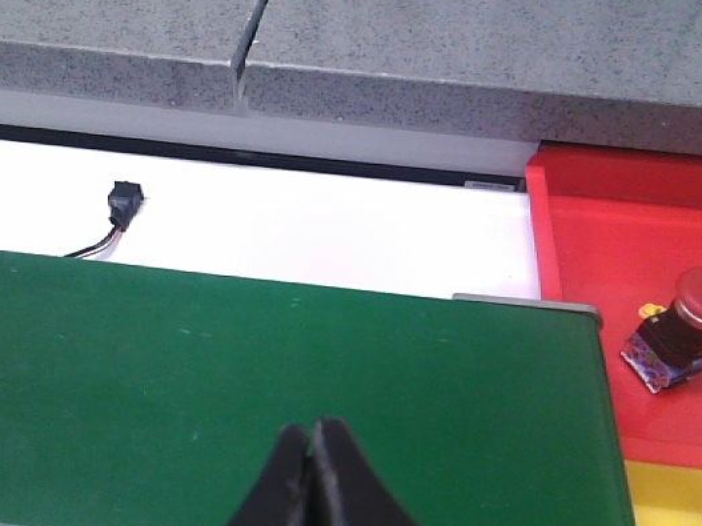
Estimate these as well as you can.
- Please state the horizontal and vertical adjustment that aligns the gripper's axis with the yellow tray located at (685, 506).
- right: 0.196 m, then down: 0.156 m
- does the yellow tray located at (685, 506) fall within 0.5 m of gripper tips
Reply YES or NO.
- YES
